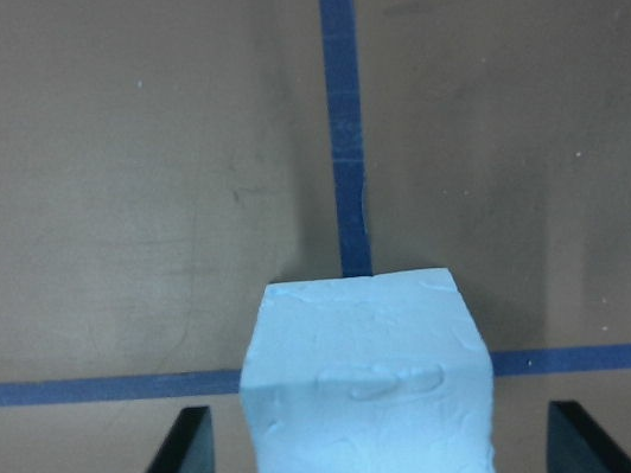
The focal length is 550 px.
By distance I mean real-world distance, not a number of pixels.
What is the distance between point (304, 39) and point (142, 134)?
0.058 m

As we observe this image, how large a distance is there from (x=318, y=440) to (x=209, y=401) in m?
0.081

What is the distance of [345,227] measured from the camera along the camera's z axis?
0.177m

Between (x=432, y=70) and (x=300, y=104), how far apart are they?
0.041m

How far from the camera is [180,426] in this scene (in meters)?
0.136

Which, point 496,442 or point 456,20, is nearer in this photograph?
point 456,20

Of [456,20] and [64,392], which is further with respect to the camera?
[64,392]

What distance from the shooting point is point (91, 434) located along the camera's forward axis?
0.686 ft

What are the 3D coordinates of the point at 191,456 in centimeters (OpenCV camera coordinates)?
(-2.8, 5.0, 12.8)

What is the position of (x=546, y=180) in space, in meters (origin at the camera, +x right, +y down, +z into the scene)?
(0.072, -0.017, 0.168)

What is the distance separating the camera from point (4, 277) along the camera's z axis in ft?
0.622

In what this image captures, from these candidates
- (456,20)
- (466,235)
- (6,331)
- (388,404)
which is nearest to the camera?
(388,404)

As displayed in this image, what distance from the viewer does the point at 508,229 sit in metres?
0.174

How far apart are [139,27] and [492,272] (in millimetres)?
133

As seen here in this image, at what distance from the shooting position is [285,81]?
0.533ft

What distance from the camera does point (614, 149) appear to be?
0.537ft

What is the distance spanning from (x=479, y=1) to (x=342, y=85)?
0.046 m

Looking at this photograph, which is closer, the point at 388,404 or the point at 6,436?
the point at 388,404

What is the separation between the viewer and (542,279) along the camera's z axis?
179 mm

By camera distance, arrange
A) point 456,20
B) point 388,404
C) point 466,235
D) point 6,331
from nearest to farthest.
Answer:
point 388,404
point 456,20
point 466,235
point 6,331

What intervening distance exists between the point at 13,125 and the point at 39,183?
1.9 centimetres

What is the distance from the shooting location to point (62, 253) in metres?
0.185

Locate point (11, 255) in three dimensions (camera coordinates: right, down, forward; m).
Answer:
(-0.101, 0.006, 0.187)
